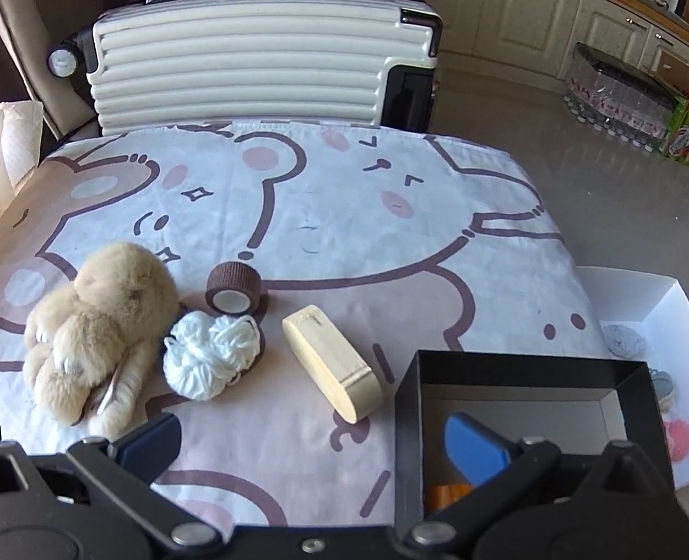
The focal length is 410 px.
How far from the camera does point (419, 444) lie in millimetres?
210

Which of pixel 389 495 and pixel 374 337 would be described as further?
pixel 374 337

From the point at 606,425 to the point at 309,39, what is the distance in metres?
0.534

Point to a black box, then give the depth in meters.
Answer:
(518, 374), 0.271 meters

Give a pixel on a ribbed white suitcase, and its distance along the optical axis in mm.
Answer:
(254, 71), 485 mm

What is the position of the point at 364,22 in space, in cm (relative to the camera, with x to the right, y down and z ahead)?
(3.0, -32.4, 44.1)

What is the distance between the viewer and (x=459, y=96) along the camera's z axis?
112.2 cm

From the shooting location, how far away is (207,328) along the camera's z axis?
273mm

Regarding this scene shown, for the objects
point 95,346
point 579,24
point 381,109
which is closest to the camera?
point 95,346

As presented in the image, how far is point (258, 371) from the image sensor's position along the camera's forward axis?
0.994 feet

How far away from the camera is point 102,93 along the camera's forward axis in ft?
1.546

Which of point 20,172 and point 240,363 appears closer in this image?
point 240,363

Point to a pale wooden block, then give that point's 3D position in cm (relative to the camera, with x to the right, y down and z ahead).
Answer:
(334, 369), at (-0.7, 5.8, 26.4)

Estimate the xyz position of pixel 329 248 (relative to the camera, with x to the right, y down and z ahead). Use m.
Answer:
(-0.015, -0.031, 0.394)

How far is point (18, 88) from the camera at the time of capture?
40.3cm

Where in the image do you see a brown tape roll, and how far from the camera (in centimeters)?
(236, 289), 30.7 centimeters

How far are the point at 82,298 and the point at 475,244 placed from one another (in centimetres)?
37.0

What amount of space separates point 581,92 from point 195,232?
4.439 feet

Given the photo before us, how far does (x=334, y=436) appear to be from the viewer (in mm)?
276

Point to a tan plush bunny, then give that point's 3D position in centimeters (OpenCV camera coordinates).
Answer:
(99, 330), at (-16.6, 3.2, 24.3)

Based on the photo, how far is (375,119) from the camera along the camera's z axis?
0.552m

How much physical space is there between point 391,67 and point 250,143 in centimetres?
21.2
